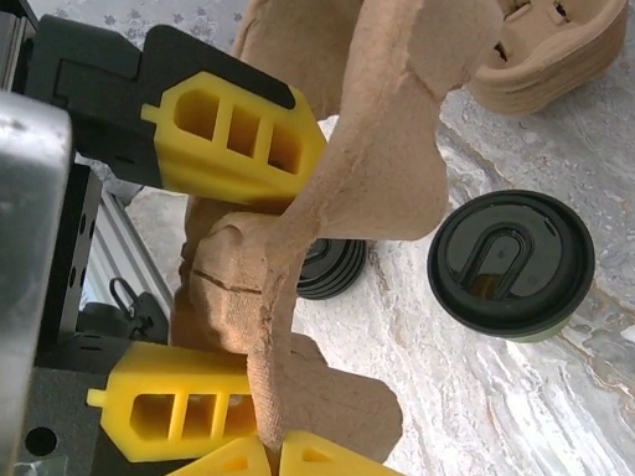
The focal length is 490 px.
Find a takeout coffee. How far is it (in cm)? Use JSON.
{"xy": [509, 264], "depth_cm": 27.1}
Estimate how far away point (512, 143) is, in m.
0.411
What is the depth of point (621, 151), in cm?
36.3
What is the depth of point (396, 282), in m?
0.434
